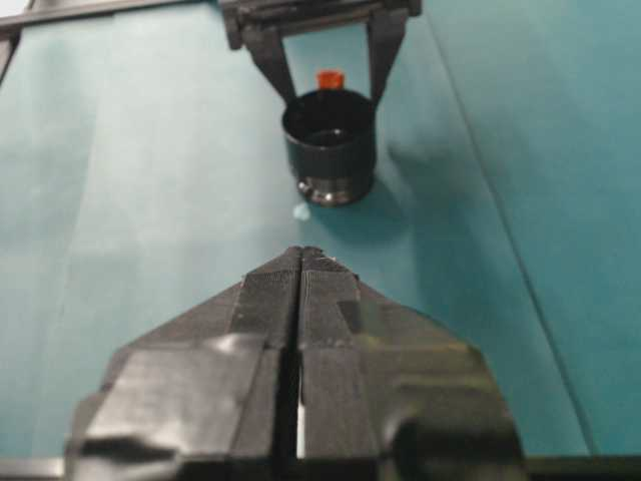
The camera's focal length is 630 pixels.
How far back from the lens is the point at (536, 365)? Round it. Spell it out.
forty centimetres
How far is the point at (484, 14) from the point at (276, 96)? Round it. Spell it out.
twenty-six centimetres
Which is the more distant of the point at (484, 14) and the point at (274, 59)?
the point at (484, 14)
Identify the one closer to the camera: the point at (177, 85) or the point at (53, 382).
the point at (53, 382)
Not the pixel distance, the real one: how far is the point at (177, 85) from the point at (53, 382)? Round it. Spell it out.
thirty-six centimetres
